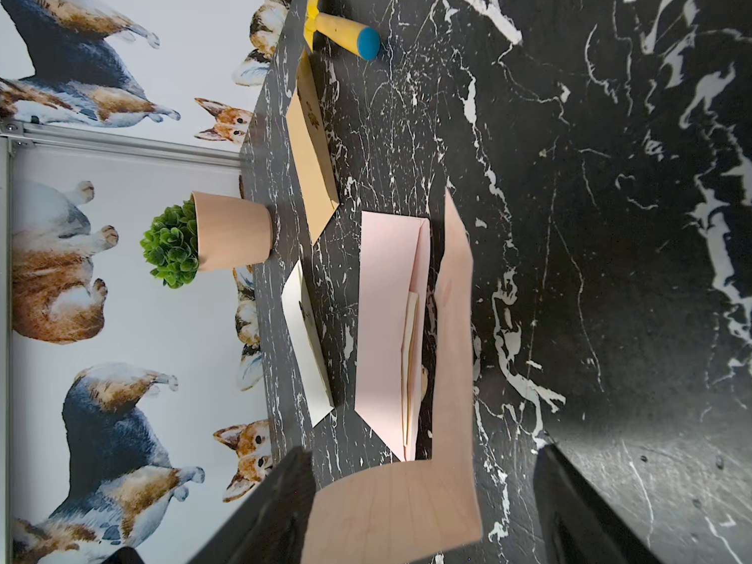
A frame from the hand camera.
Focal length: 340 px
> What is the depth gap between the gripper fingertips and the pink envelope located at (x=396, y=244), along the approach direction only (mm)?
~229 millimetres
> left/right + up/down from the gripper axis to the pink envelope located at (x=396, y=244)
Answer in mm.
28 millimetres to the left; 33 millimetres down
